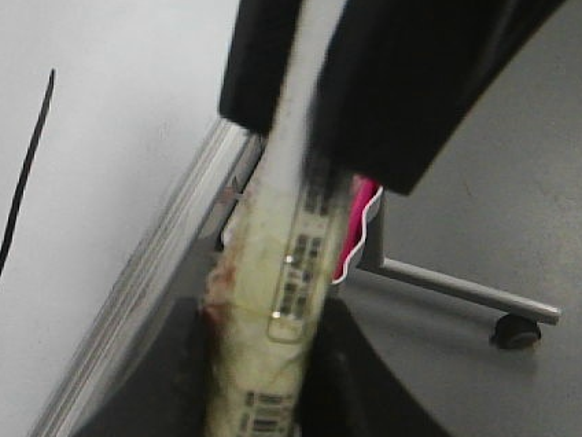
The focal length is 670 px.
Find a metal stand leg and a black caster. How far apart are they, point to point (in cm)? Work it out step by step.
Metal stand leg: pixel (464, 292), depth ~ 107.8 cm
Black caster: pixel (518, 330), depth ~ 106.0 cm
Offset in the image plane ~ 9.4 cm
Depth offset = 107.8 - 106.0 = 1.8 cm
Distance = sqrt(offset in the image plane**2 + depth offset**2) = sqrt(9.4**2 + 1.8**2) = 9.6 cm
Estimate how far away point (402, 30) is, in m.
0.098
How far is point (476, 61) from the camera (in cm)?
10.0
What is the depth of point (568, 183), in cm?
121.3
